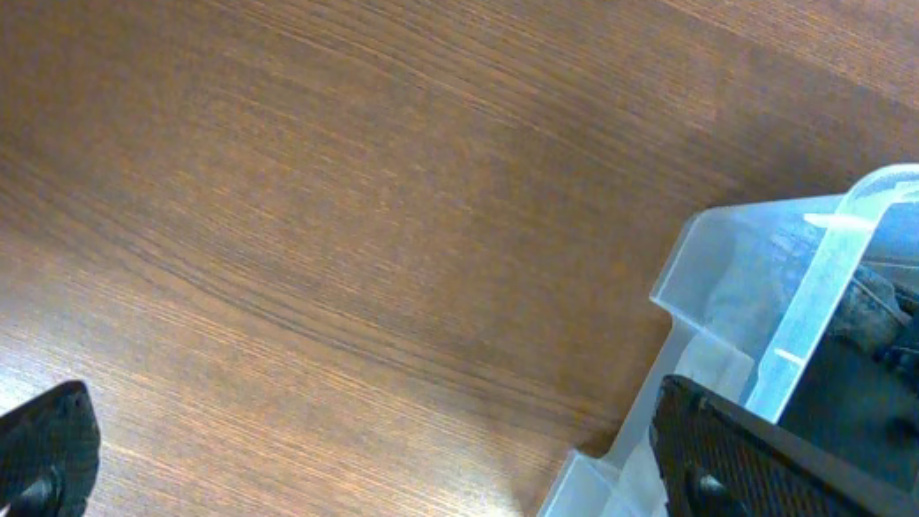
<question>0.08 meters forward along the gripper axis — would that still leave it short of the container at [762, 260]?
(1) Yes
(2) No</question>
<answer>(1) Yes</answer>
<question>The container at [762, 260], left or right of the fingertips, and how much?
(1) left: 0.192 meters
(2) right: 0.192 meters</question>
<answer>(2) right: 0.192 meters</answer>
